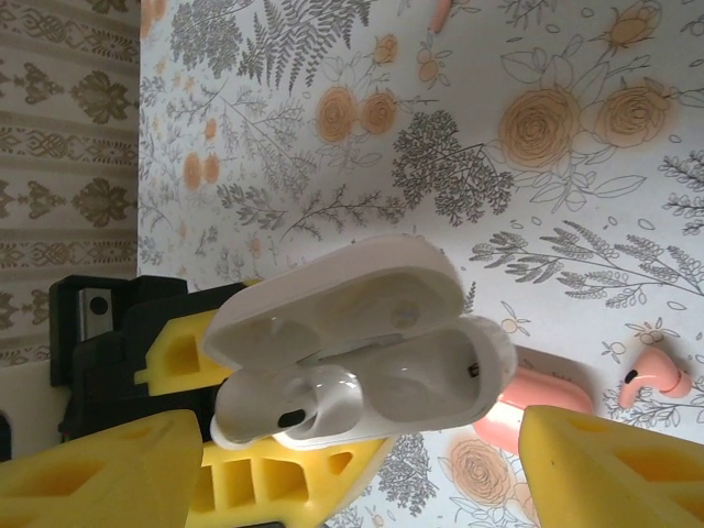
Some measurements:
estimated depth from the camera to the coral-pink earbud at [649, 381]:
18.0 cm
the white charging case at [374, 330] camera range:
8.7 cm
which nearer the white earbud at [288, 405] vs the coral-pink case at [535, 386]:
the white earbud
